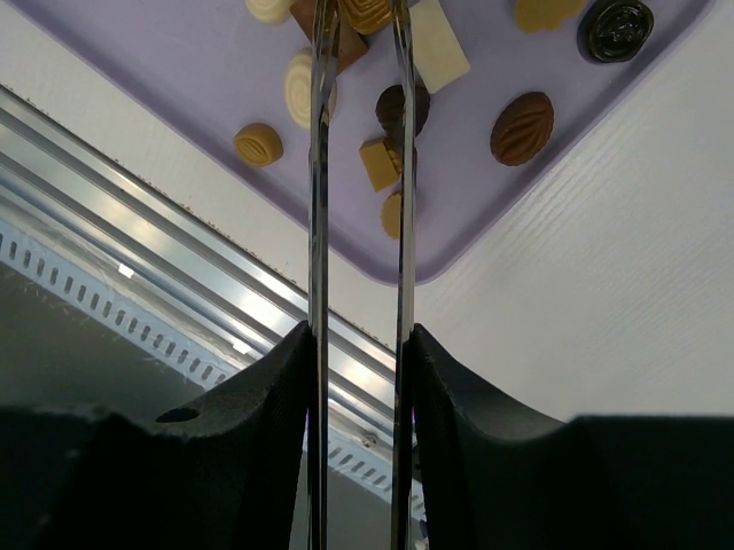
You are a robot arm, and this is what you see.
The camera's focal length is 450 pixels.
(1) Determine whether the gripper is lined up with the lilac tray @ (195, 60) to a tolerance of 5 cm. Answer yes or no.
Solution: no
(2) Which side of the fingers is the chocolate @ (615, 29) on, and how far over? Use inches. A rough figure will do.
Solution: 4 in to the right
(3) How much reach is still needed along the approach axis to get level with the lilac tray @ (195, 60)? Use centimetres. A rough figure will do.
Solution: 16 cm
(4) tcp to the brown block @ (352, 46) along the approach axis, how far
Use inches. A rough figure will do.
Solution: 5 in
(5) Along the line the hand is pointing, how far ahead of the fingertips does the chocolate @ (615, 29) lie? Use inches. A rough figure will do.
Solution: 5 in
